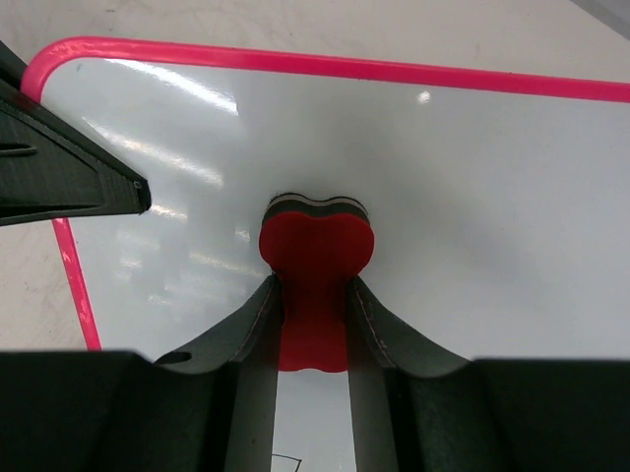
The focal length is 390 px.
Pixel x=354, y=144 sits 5.1 in from the camera.
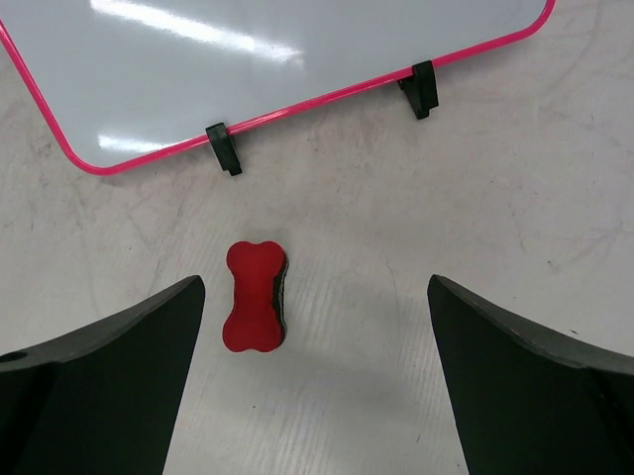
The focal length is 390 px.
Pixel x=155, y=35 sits 9.6 in from the camera.
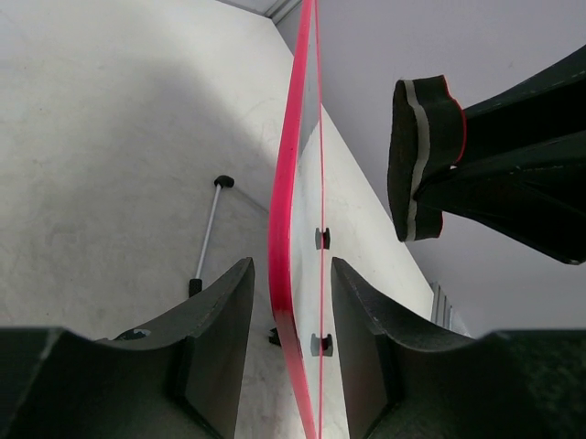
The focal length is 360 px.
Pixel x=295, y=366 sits 5.2 in from the camera.
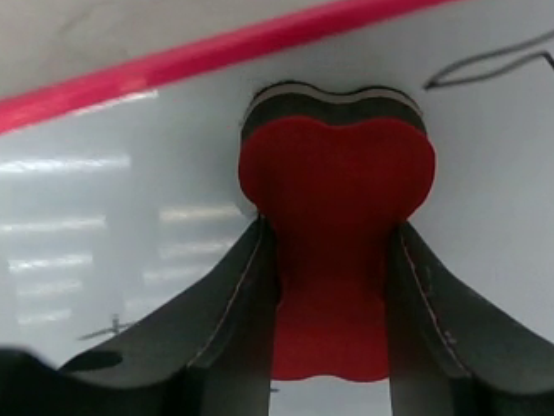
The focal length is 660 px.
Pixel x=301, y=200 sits 5.3 in from the camera.
